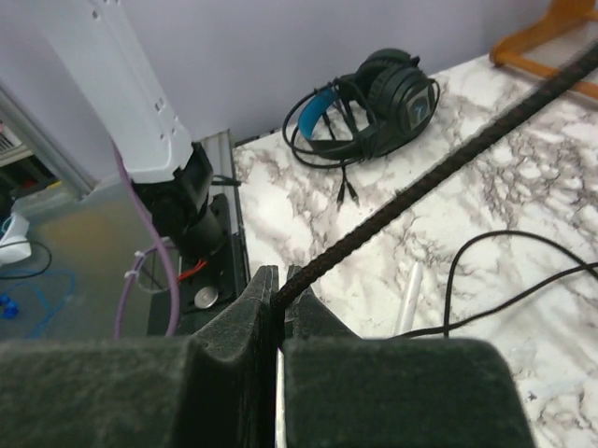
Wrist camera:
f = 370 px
length the black headphones please
In inches, please. Answer: roughly 8.7in
How far from the camera would you say the black headphones is, in inches? Answer: roughly 18.6in
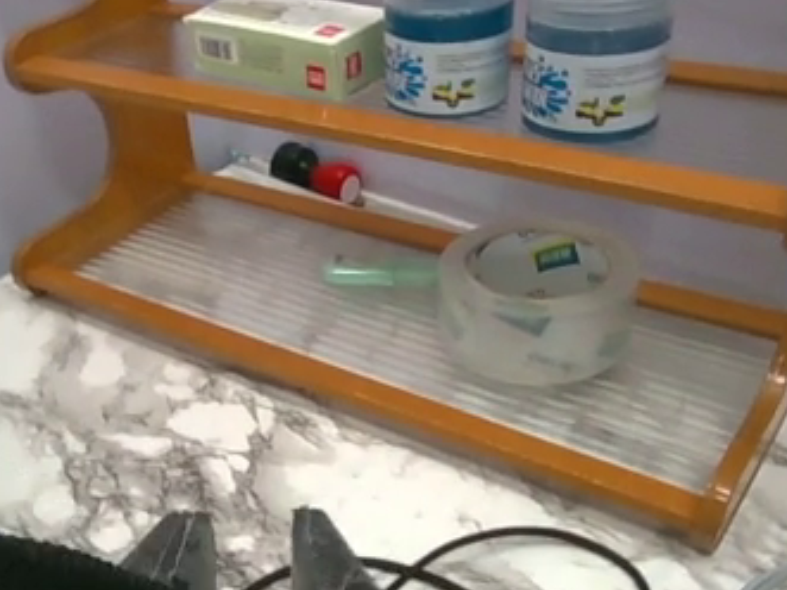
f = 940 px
How far from the camera would you say the small box is, in inches? Answer: roughly 19.9in
